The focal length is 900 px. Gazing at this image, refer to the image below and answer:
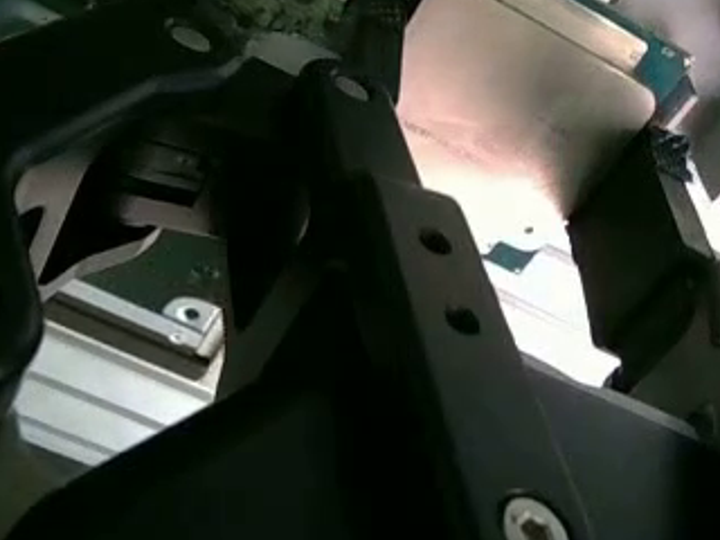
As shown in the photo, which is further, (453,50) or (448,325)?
(453,50)

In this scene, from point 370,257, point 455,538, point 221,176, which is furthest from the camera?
point 221,176

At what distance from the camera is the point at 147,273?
0.290 metres

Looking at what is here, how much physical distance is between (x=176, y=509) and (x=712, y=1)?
370mm

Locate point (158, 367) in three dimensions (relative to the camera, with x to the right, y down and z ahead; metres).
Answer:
(-0.063, 0.030, 0.296)

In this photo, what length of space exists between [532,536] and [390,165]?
46mm

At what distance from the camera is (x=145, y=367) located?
296mm

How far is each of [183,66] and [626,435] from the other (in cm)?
6.1

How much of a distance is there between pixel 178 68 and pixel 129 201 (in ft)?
0.053

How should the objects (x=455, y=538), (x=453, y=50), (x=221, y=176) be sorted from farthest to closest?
(x=453, y=50) > (x=221, y=176) > (x=455, y=538)

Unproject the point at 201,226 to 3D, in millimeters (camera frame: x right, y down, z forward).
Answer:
(-19, -5, 109)

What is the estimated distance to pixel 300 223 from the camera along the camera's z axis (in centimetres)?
10.3

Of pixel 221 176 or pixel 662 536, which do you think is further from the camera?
pixel 221 176

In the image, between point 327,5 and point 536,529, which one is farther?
point 327,5

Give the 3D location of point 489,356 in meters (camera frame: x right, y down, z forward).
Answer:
(0.011, 0.007, 0.077)

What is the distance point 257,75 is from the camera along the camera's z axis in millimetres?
112

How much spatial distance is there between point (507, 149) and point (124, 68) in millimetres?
70

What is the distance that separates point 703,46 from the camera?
381 mm

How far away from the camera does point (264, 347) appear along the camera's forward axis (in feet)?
0.318

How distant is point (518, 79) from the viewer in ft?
0.456

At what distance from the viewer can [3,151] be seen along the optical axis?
81 mm

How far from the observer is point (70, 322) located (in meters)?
0.287
